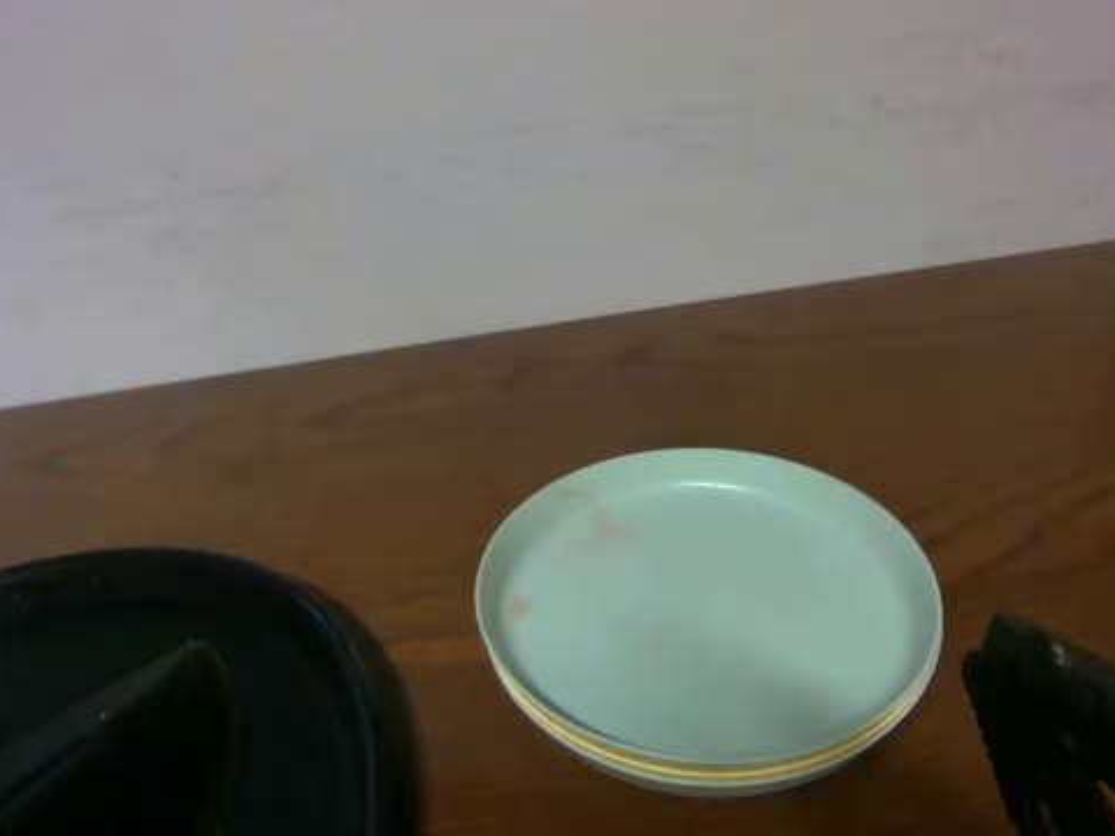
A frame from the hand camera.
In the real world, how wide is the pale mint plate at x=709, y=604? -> about 18.4 centimetres
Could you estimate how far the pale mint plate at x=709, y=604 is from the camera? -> about 33.2 centimetres
